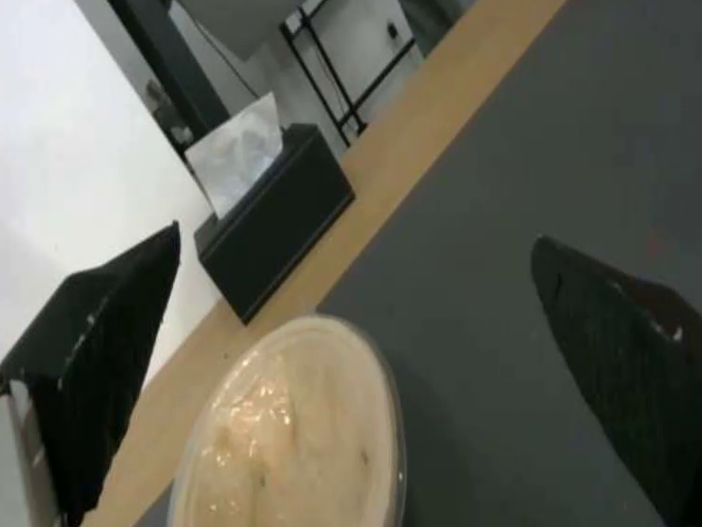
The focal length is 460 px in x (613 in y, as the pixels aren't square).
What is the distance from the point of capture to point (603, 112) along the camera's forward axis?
409 mm

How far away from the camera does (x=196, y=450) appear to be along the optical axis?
12.52 inches

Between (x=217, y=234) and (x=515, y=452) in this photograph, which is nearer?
(x=515, y=452)

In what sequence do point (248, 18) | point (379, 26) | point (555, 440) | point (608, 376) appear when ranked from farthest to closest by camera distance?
point (379, 26) > point (248, 18) > point (555, 440) > point (608, 376)

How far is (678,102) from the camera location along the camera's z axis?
1.189 feet

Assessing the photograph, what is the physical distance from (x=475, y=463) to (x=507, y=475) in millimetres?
21

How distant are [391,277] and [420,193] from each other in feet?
0.331

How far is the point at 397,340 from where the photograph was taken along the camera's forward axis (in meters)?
0.391

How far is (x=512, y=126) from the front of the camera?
1.584 ft

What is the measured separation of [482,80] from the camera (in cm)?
59.9

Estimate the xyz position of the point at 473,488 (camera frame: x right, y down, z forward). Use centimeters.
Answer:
(7.2, 10.0, 27.6)

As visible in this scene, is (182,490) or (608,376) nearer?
(608,376)

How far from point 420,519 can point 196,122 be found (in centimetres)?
70.6

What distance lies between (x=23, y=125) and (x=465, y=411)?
2.108ft

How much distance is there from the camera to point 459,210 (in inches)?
17.74

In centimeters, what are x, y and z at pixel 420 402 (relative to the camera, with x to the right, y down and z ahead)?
(5.0, 7.5, 33.6)

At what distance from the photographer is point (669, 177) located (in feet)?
1.066

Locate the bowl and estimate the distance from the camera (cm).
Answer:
[291, 444], 34.2 cm
